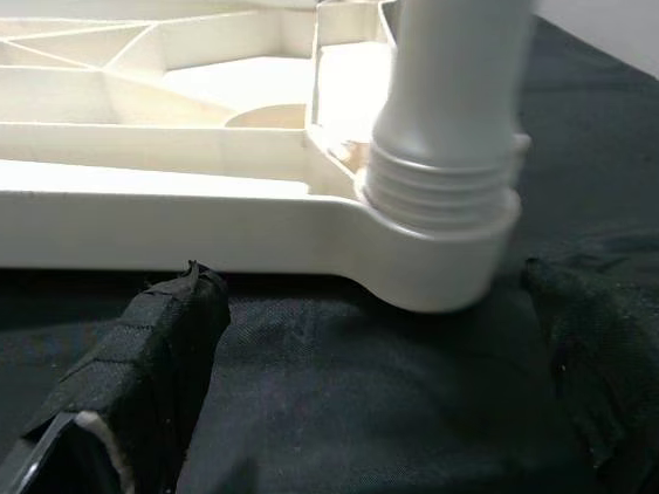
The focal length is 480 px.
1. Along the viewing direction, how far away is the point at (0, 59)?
Roughly 23.8 cm.
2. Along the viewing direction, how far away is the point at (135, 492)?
Roughly 6.6 cm.
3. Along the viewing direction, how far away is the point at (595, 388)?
Roughly 7.7 cm.
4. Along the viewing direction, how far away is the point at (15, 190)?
Roughly 14.3 cm.
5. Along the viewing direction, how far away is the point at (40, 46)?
Roughly 26.1 cm.
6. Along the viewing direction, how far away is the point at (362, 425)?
Roughly 14.4 cm.
